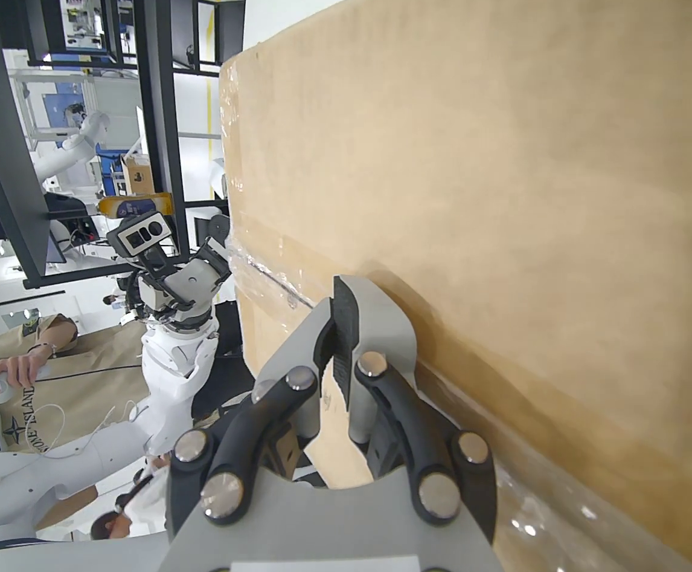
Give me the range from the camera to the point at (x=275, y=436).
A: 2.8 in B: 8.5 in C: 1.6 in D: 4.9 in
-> A
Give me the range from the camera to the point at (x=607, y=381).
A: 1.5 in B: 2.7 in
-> B
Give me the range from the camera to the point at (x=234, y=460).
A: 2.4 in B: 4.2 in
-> A
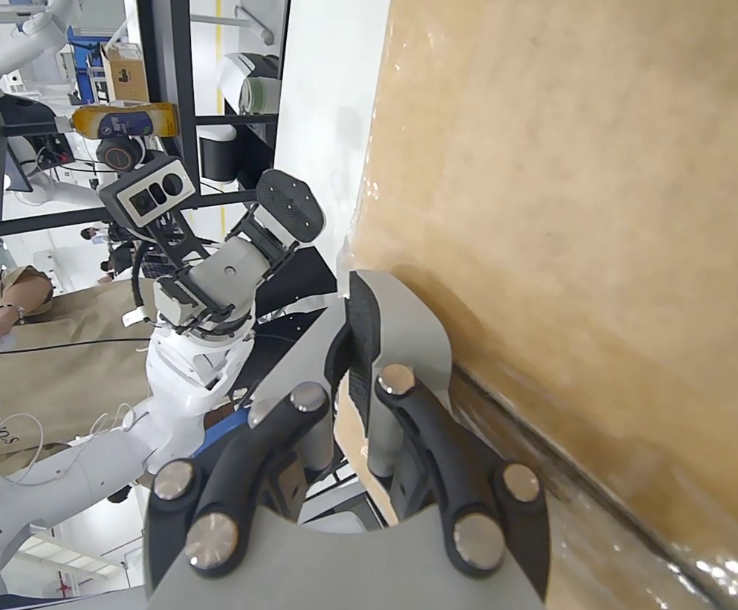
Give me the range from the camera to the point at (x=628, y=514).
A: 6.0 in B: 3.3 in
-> B
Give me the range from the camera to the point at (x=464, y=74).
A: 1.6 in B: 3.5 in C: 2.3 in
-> B
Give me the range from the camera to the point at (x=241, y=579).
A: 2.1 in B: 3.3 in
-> A
